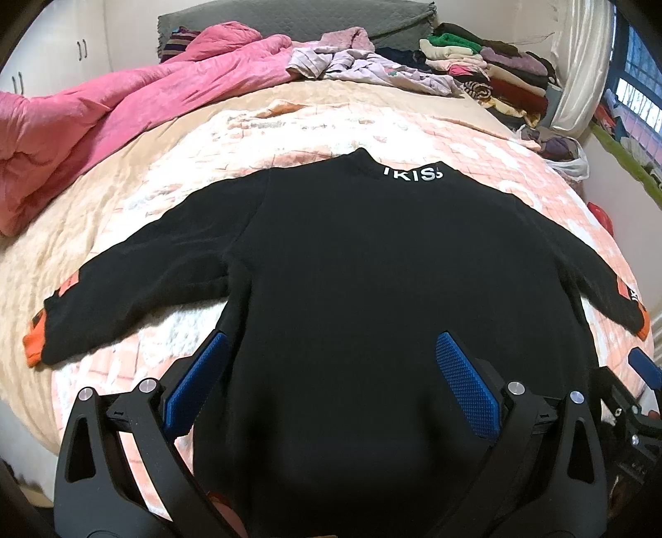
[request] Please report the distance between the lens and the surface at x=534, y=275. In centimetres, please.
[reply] That's 22.5 cm.
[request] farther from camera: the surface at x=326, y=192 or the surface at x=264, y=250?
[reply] The surface at x=326, y=192, by depth.
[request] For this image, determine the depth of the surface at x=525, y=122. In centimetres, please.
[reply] 114.8 cm, roughly.
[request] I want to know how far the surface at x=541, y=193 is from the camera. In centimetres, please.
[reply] It's roughly 36.7 cm from the lens.
